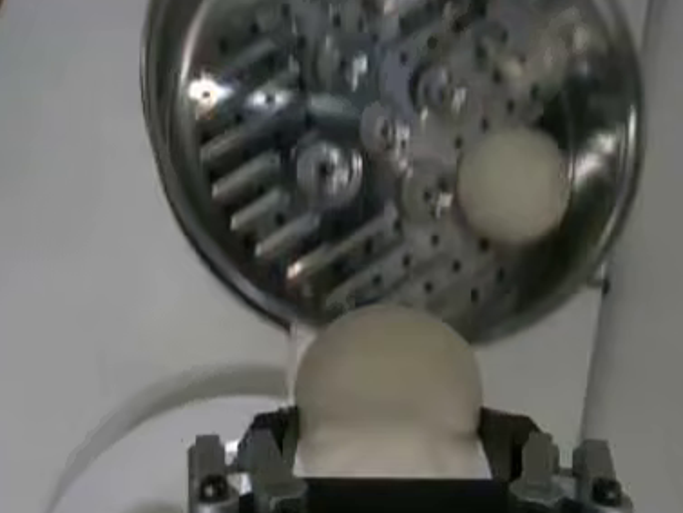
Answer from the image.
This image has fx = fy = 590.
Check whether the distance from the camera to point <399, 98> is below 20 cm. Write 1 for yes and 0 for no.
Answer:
0
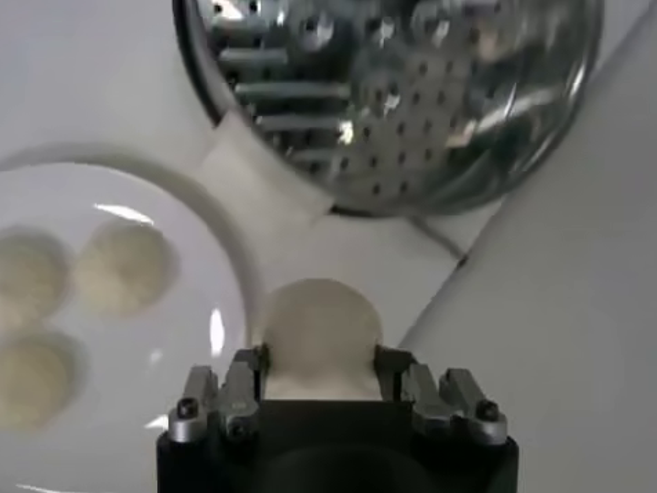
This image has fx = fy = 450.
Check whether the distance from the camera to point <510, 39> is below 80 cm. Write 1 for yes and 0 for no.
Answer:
1
